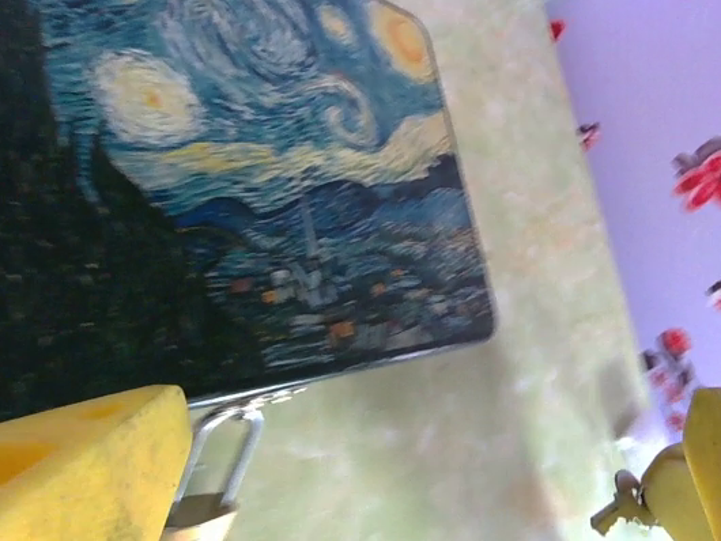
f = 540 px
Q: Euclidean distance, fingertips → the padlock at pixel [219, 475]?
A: 174 mm
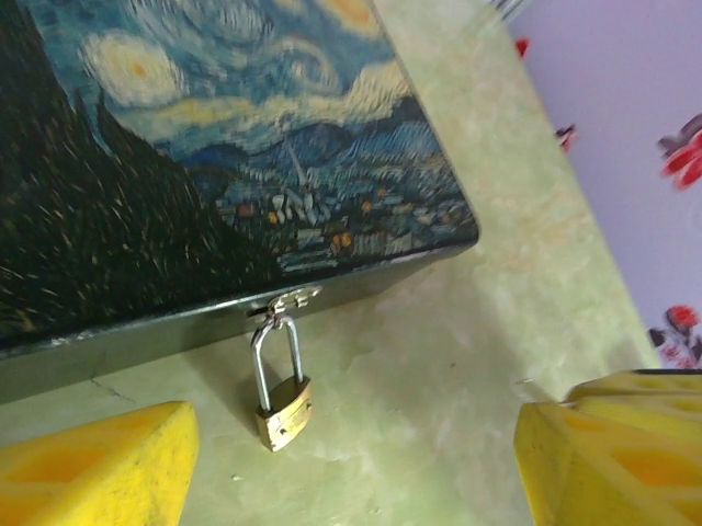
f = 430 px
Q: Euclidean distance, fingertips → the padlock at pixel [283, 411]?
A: 112 mm
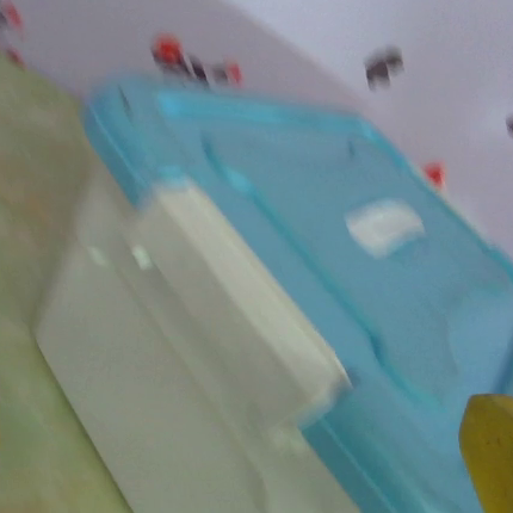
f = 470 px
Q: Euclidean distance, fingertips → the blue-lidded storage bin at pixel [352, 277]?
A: 132 mm
